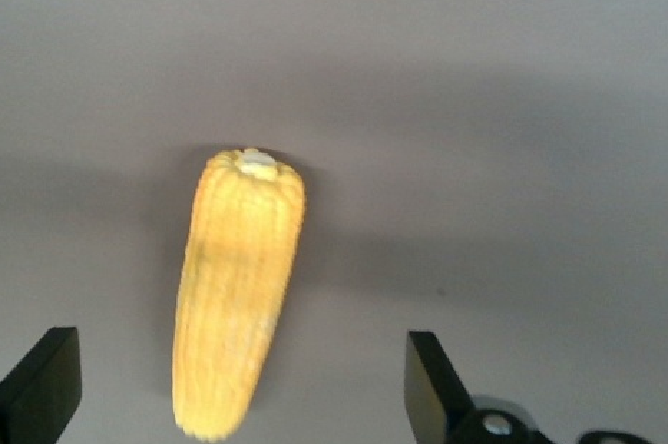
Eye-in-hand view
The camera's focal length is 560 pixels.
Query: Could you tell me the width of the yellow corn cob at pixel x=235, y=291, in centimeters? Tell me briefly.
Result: Width-wise, the yellow corn cob at pixel x=235, y=291 comes in at 5.0 centimeters.
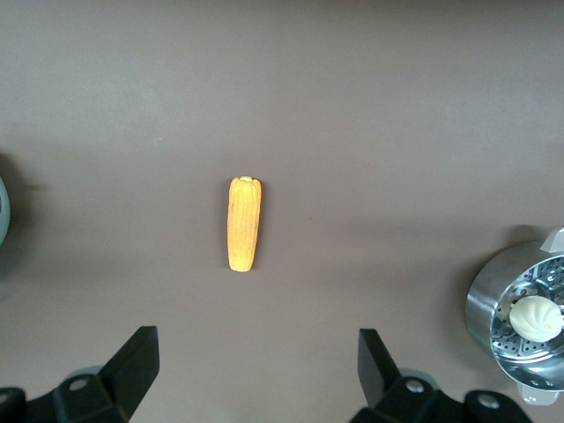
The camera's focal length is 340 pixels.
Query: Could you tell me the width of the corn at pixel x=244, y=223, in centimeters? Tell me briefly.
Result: Width-wise, the corn at pixel x=244, y=223 comes in at 5.2 centimeters.
